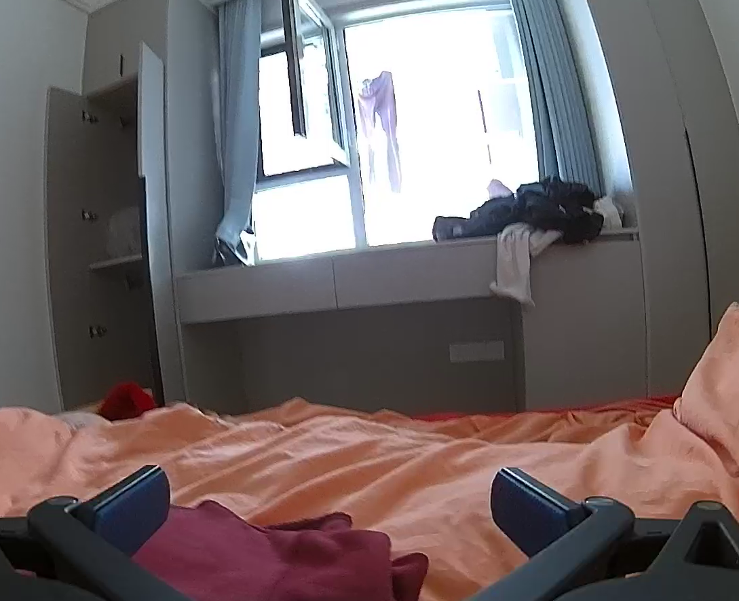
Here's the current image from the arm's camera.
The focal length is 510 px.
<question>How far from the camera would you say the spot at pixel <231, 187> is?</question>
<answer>7.7 feet</answer>
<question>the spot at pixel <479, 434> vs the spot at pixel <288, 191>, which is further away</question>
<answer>the spot at pixel <288, 191></answer>
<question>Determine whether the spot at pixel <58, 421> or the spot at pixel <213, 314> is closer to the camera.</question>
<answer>the spot at pixel <58, 421></answer>
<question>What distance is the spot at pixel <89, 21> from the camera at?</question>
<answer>7.0 feet</answer>
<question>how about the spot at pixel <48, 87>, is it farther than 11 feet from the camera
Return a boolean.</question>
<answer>false</answer>
